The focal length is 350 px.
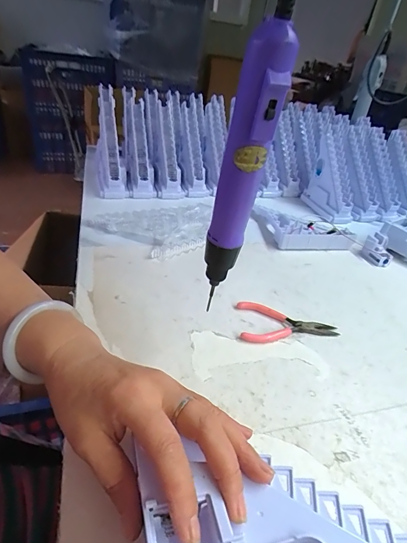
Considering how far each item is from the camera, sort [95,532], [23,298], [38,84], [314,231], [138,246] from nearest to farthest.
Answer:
[95,532], [23,298], [138,246], [314,231], [38,84]

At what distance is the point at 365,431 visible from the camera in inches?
12.30

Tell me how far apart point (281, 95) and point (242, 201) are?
84 millimetres

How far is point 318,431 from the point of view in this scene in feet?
1.010

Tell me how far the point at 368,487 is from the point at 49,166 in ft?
8.724

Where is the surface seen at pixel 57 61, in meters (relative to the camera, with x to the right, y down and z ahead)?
(-0.867, -1.240, 2.064)

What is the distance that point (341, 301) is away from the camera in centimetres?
46.5

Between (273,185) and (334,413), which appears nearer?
(334,413)

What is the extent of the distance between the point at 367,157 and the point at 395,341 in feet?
1.424

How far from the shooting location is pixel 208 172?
0.731 metres

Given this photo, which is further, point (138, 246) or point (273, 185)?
point (273, 185)

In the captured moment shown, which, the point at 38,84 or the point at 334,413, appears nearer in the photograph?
the point at 334,413

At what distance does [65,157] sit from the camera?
2365mm

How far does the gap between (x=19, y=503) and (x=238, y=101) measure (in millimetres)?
403

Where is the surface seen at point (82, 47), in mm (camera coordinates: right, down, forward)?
(-779, -1436, 2239)

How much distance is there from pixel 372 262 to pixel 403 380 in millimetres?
244

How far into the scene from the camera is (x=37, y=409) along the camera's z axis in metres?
0.629

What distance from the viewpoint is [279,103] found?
0.232 metres

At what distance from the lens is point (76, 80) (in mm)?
2123

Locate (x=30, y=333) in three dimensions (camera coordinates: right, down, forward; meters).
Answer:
(-0.135, 0.048, 0.273)

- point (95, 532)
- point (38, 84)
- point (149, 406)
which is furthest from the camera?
point (38, 84)

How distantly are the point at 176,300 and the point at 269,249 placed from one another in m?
0.207

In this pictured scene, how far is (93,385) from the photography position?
0.226m
